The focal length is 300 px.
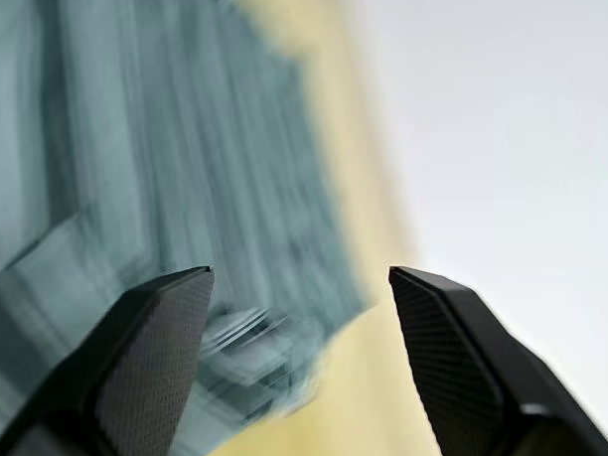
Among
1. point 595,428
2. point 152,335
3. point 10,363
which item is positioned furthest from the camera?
point 10,363

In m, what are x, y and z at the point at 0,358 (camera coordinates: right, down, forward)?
(-0.110, 0.047, 0.104)

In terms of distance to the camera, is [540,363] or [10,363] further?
[10,363]

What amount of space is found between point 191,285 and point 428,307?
2.53 inches

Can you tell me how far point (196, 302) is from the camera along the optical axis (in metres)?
0.089

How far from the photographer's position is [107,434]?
0.166 feet

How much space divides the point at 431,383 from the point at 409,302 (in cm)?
2.2

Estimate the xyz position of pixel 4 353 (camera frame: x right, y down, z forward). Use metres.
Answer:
(-0.109, 0.045, 0.105)

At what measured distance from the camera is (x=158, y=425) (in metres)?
0.064

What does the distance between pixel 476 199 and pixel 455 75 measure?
0.257 meters

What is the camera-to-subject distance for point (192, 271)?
93 millimetres

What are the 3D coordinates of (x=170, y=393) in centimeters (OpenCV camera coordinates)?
(-3.2, 3.9, 7.0)

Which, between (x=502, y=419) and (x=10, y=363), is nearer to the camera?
(x=502, y=419)

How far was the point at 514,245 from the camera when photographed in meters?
0.555

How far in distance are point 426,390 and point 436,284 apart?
0.027 meters

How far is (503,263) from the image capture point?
558 mm

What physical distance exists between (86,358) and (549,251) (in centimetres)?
66.5

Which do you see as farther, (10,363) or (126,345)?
(10,363)

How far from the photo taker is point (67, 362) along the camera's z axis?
5.5 cm

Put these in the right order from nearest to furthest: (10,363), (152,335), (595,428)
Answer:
(595,428) → (152,335) → (10,363)

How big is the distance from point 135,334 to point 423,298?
66mm

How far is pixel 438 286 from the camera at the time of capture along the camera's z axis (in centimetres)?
7.3

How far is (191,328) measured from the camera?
0.084 meters
